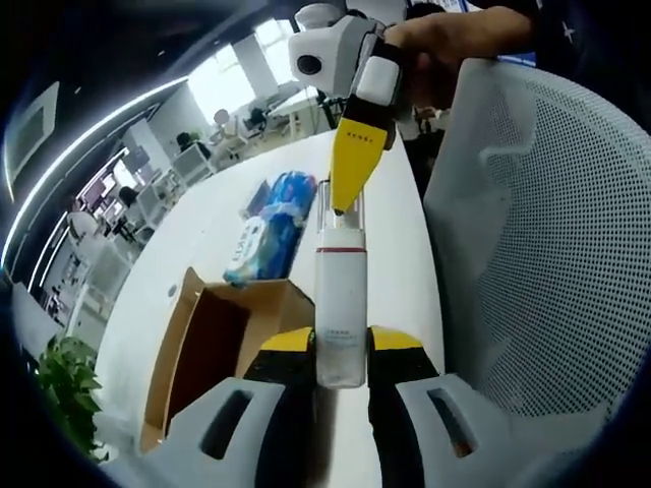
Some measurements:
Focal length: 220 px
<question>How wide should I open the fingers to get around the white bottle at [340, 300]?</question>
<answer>2.6 cm</answer>
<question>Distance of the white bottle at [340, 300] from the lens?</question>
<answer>10.9 cm</answer>
